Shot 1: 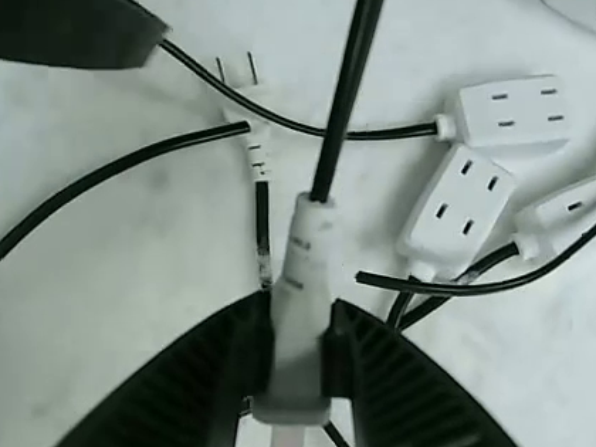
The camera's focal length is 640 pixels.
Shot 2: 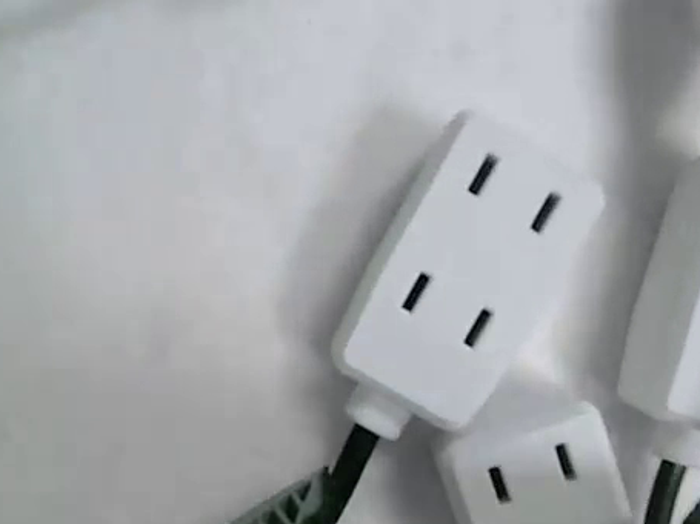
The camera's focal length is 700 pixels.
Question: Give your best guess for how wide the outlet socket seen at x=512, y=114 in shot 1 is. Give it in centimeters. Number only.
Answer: 3.0

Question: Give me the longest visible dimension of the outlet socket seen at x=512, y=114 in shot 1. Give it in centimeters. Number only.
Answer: 5.1

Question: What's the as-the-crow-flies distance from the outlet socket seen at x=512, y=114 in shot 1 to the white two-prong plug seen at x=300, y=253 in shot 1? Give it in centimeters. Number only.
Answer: 17.8

